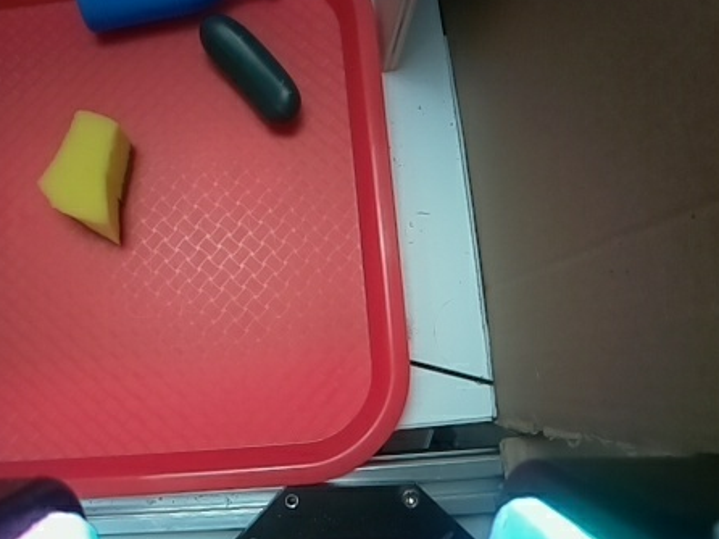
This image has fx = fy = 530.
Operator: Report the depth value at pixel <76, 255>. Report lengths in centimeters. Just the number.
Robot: 29.7
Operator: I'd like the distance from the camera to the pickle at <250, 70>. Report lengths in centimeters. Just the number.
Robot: 30.5
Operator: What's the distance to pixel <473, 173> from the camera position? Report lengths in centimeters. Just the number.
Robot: 32.3
